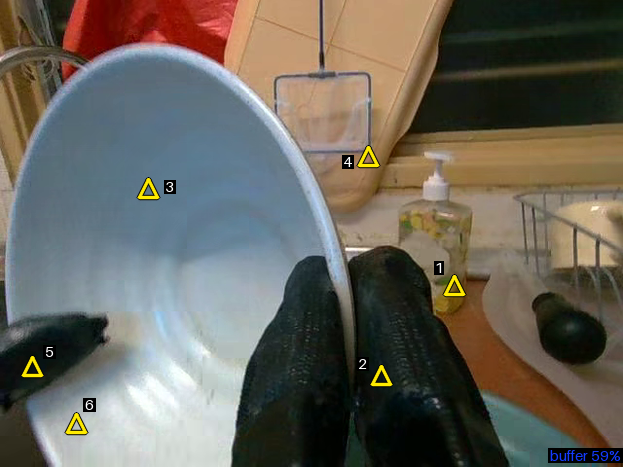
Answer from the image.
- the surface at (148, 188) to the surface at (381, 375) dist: 135mm
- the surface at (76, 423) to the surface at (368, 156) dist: 449mm
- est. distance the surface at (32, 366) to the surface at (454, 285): 395mm
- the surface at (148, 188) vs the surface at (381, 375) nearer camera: The surface at (381, 375)
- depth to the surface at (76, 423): 163mm
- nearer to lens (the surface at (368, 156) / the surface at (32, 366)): The surface at (32, 366)
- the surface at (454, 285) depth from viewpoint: 440mm
